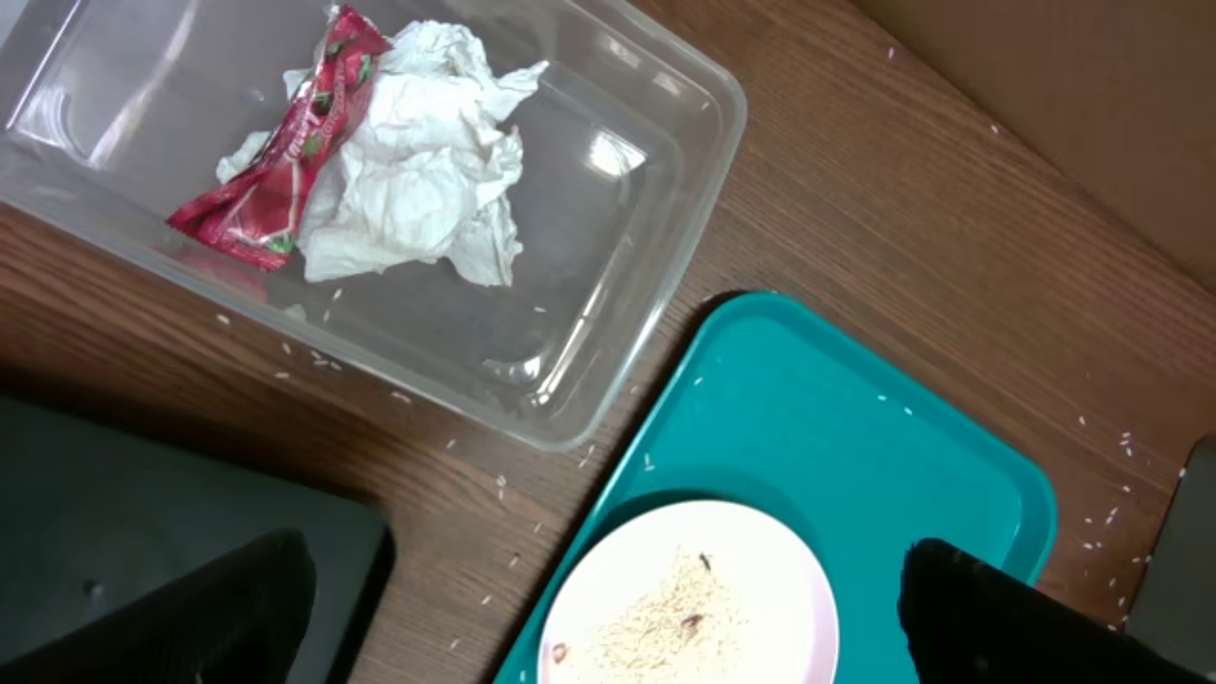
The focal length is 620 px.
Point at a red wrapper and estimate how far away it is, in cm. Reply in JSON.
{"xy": [242, 219], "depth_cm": 29.2}
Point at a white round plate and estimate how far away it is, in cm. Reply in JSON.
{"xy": [757, 551], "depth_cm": 38.2}
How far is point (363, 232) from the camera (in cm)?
30.1
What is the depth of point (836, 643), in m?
0.384
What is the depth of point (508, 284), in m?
0.350
